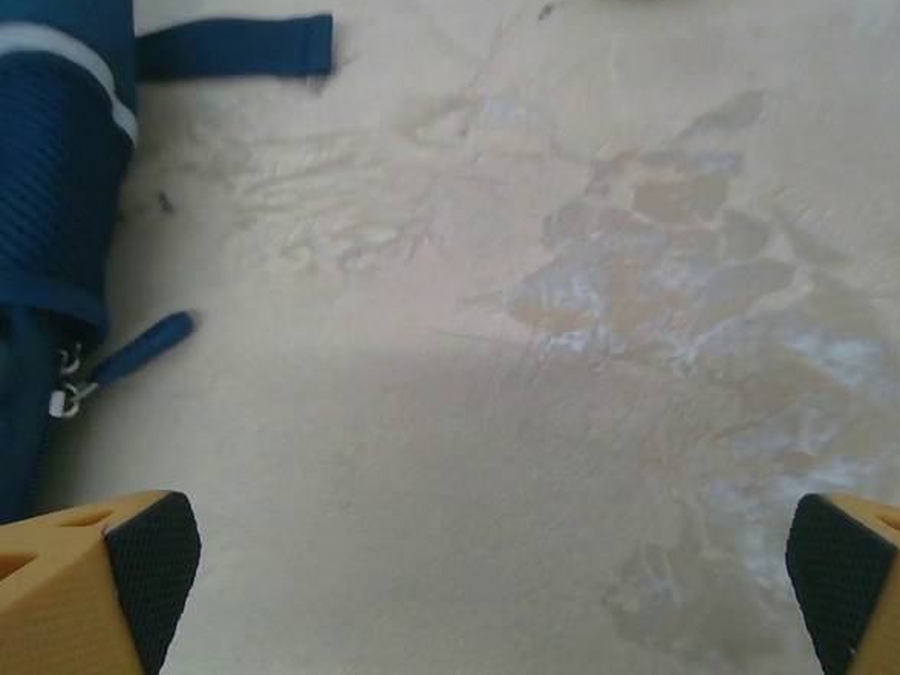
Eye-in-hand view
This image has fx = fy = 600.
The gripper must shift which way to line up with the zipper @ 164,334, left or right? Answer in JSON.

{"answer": "left"}

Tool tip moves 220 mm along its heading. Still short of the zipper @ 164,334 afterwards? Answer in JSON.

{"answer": false}

